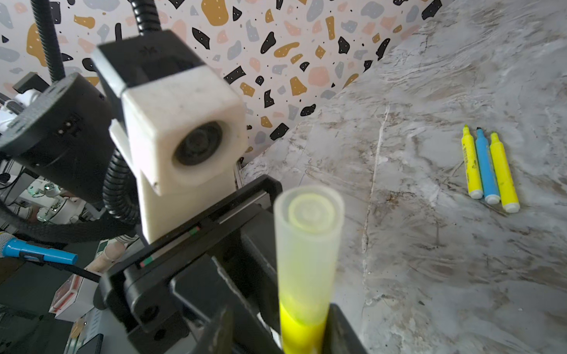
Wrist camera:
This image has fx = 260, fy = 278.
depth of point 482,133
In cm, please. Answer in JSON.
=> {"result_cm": 38.5}
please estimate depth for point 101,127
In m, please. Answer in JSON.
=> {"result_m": 0.149}
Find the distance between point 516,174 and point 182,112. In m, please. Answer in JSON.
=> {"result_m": 0.421}
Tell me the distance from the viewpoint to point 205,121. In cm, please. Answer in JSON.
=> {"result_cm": 8.8}
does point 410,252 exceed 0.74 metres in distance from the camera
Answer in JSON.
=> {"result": false}
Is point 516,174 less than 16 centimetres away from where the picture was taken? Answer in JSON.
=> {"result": false}
